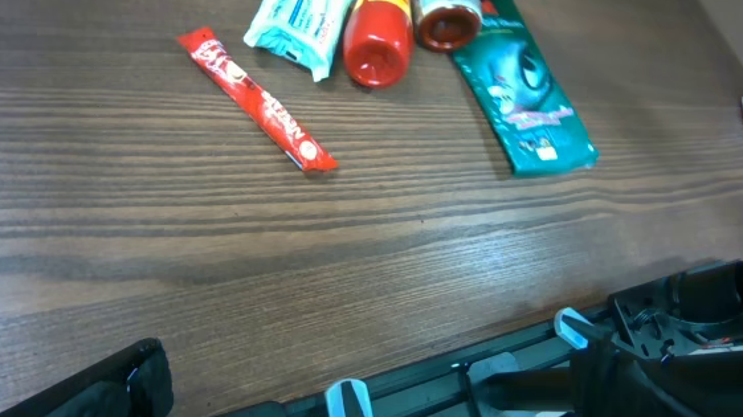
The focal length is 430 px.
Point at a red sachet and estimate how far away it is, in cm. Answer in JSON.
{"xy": [262, 107], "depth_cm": 33.0}
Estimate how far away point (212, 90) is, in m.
0.335
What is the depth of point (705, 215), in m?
0.537
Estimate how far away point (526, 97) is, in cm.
46.3
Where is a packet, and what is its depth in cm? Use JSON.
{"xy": [298, 21], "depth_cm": 35.4}
